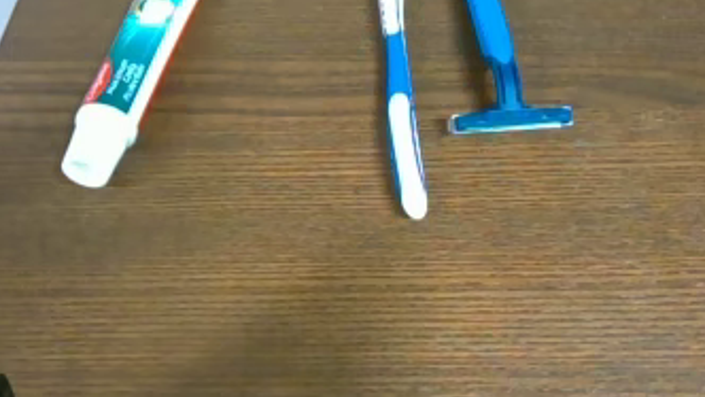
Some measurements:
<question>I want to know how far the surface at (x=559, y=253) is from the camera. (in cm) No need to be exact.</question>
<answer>It's about 23 centimeters away.</answer>
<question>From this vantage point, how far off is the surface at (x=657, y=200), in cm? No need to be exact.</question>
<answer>24 centimeters from the camera.</answer>
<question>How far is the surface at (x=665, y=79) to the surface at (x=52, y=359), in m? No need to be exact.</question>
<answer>roughly 0.24 meters</answer>
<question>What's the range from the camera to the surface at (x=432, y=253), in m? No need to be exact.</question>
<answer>Roughly 0.23 meters from the viewpoint.</answer>
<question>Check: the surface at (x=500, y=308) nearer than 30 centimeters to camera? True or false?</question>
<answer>True</answer>
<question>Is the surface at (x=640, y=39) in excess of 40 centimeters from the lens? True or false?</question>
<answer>False</answer>
